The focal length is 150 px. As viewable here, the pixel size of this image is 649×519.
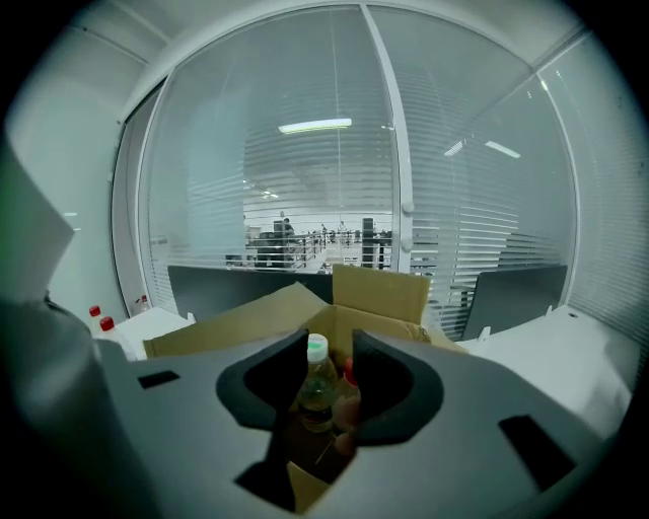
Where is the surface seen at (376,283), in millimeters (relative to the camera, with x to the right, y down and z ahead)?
(86, 50, 252)

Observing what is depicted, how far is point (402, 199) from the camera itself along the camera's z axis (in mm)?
357

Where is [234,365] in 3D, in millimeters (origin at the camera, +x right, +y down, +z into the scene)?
(-38, 47, 50)

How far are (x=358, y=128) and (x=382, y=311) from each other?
488mm

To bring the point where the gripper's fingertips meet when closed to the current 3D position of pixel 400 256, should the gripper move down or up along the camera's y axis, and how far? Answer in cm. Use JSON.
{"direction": "up", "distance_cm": 4.6}

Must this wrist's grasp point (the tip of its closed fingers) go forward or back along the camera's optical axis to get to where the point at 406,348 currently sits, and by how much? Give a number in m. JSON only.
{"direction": "back", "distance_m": 0.037}

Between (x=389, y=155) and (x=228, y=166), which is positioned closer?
(x=389, y=155)

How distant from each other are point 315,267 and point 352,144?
380 millimetres

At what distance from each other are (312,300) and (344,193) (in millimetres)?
302

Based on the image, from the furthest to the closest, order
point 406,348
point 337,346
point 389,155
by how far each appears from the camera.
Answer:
point 389,155 → point 337,346 → point 406,348

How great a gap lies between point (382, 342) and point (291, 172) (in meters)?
0.481

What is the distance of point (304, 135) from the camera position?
1.307ft

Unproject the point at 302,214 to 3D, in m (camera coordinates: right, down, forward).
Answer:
(-0.071, -0.120, 0.447)

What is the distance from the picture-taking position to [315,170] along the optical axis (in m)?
0.416

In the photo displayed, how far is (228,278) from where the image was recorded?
1.417ft

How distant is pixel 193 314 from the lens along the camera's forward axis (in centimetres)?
48.3

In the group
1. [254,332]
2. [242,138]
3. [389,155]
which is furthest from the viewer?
[242,138]

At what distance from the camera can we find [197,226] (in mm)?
510

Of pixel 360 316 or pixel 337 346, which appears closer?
pixel 360 316

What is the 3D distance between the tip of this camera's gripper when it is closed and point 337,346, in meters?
0.259

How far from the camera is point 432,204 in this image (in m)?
0.360

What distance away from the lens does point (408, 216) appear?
0.358 meters

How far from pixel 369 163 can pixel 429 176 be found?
172 mm

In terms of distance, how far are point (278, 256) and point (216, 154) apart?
1.546 ft

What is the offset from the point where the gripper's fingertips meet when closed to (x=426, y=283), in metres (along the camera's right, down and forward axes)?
(0.161, -0.008, 0.102)

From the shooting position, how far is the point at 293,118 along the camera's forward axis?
1.280 ft
